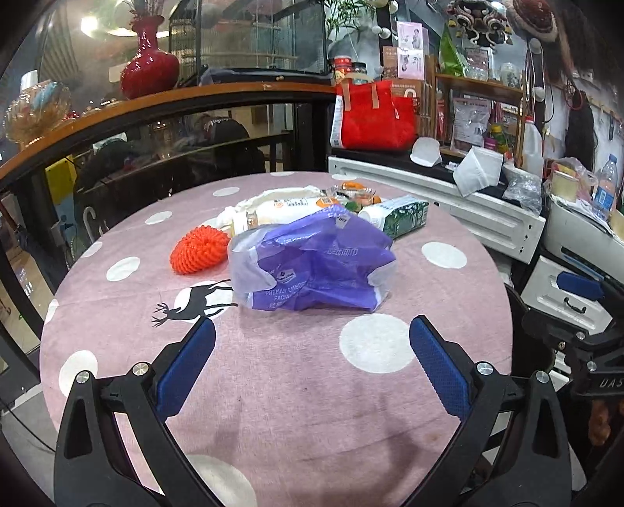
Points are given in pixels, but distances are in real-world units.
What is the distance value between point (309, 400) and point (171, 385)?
0.12 m

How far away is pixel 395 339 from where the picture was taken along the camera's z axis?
0.650 ft

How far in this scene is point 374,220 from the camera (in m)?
0.31

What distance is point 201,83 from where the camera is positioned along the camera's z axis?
506 millimetres

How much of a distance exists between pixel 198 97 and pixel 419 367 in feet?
2.25

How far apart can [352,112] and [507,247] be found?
2.257 feet

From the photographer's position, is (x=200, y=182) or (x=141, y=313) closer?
(x=141, y=313)

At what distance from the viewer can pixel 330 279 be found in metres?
0.22

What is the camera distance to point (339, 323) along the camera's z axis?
218 mm

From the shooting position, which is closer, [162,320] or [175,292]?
[162,320]

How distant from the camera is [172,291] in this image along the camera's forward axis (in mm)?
256

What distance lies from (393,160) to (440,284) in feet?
1.89

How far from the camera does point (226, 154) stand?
3.906ft

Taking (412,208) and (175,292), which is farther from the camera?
(412,208)

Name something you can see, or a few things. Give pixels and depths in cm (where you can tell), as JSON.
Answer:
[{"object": "purple tissue wrapper", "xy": [312, 261], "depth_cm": 20.6}, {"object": "orange foam net", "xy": [200, 251]}, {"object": "tablecloth", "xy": [296, 390], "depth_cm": 16.1}]

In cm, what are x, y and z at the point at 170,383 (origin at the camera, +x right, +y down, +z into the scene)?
(-5.2, 4.7, 6.6)

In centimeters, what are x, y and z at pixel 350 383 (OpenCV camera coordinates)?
(2.8, 10.1, 16.5)

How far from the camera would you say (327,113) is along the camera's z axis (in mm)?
1232
